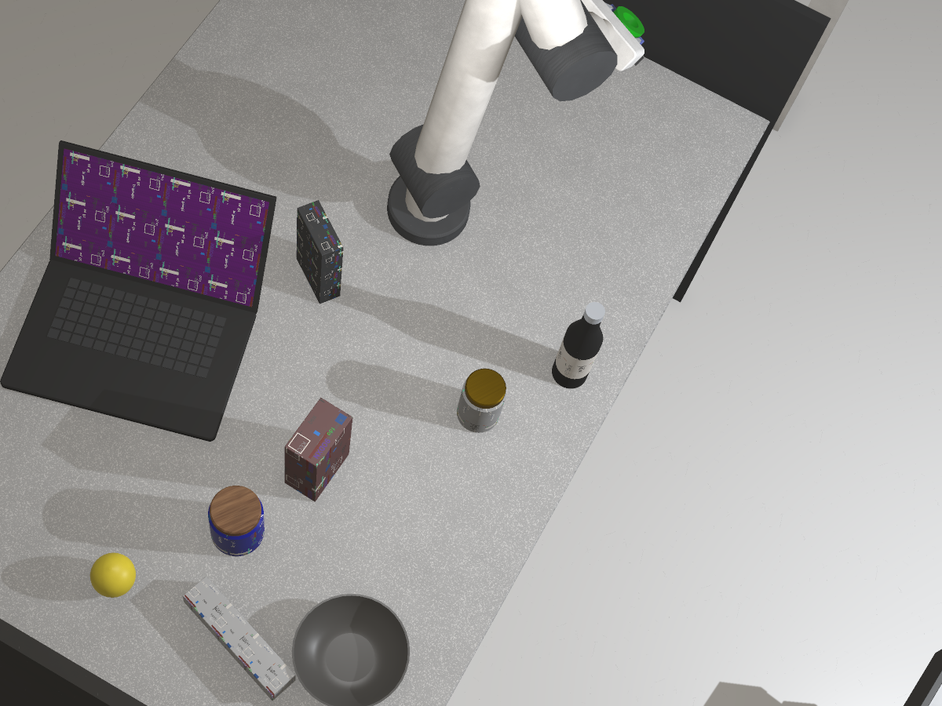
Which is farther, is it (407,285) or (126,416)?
(407,285)

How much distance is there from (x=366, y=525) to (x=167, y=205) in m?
0.60

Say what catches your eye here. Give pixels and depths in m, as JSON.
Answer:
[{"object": "laptop", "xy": [144, 292], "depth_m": 2.451}, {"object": "bottle", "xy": [579, 348], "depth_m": 2.347}]

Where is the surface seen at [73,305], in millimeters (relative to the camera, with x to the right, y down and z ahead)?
(-644, -77, 2427)

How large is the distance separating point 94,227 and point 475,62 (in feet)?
2.29

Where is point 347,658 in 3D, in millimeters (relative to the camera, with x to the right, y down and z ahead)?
(-185, 458, 2246)

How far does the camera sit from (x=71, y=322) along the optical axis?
7.925 feet

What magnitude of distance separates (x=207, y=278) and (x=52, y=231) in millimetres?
262

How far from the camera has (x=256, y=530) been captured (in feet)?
7.30

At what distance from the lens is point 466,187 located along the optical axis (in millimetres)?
2444

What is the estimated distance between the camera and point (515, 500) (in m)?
2.38

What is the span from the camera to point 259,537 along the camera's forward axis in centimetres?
227.1

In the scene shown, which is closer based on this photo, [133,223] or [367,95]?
[133,223]

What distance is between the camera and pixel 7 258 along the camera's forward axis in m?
3.27

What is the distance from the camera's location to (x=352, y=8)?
2750 millimetres

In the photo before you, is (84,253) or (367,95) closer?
(84,253)

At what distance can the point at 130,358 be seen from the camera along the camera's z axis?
2.40 meters

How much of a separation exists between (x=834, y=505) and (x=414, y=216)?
4.124 feet
